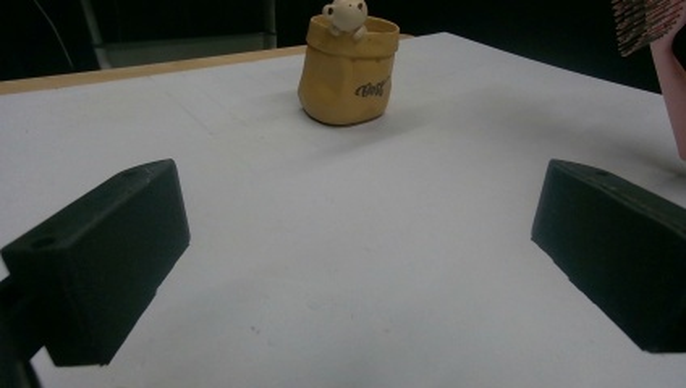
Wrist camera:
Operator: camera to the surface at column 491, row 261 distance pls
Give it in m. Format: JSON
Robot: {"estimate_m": 0.194}
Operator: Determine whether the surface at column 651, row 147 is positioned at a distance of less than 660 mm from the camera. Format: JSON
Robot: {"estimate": true}
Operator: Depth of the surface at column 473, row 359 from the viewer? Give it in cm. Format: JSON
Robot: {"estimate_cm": 14.6}
